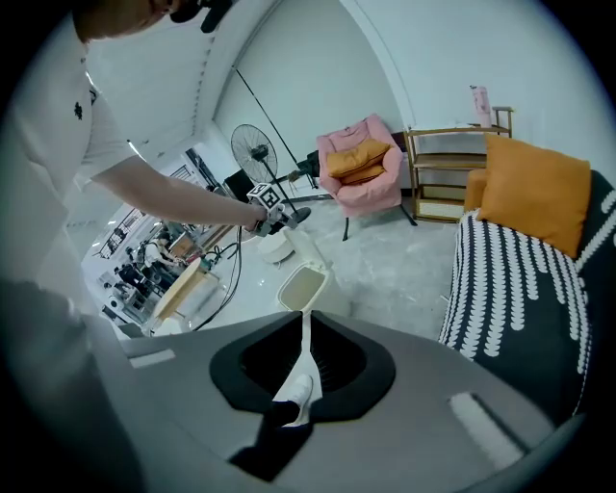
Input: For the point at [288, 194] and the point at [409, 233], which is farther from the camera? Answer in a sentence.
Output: Depth comparison of the point at [288, 194] and the point at [409, 233]: the farther is the point at [288, 194].
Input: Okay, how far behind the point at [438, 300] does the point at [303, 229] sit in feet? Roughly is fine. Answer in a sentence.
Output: Behind the point at [438, 300], at a greater camera distance, sits the point at [303, 229], by 4 ft.
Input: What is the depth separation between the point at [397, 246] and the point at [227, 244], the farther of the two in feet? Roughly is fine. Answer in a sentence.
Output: From the camera, the point at [227, 244] is more distant than the point at [397, 246] by 7 ft.
